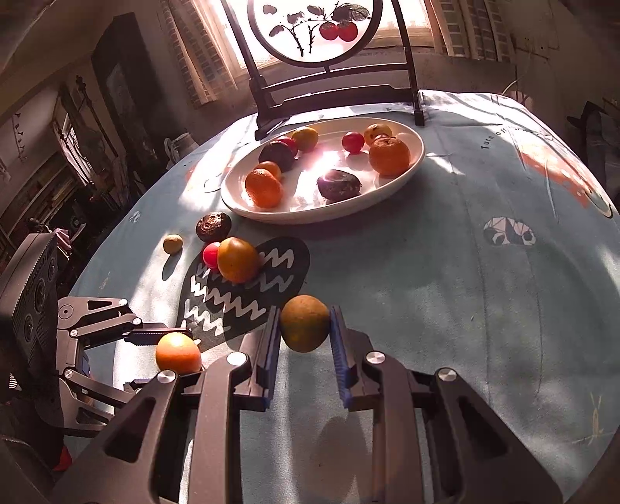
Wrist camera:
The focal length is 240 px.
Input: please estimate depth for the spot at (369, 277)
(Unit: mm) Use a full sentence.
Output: From where the picture was taken, the spot at (369, 277) is about 174 millimetres away.
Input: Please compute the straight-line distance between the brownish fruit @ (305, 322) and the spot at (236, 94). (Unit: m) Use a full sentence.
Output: The distance separating the brownish fruit @ (305, 322) and the spot at (236, 94) is roughly 1.39 metres.
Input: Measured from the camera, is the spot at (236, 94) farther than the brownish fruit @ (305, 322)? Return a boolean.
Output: True
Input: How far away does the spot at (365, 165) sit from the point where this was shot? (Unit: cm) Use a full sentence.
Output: Measured from the camera, the spot at (365, 165) is 27 centimetres away.
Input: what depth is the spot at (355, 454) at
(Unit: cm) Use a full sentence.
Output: The spot at (355, 454) is at a depth of 9 centimetres.
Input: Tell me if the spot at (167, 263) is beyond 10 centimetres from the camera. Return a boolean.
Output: True
